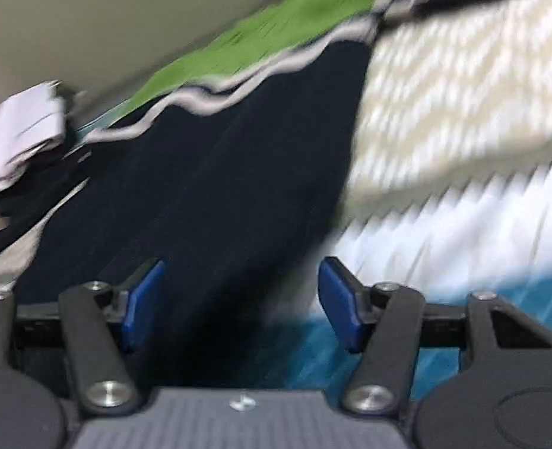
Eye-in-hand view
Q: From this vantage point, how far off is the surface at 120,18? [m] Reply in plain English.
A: Looks like 0.585 m.
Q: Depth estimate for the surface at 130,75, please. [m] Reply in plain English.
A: The surface at 130,75 sits about 0.640 m away.
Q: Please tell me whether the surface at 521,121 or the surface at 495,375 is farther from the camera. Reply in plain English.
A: The surface at 521,121, it's more distant.
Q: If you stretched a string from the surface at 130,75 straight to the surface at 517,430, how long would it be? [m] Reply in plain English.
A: My estimate is 0.696 m.
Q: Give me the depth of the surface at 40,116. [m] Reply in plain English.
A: 0.594 m, roughly.
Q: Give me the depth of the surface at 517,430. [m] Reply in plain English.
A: Maybe 0.049 m.
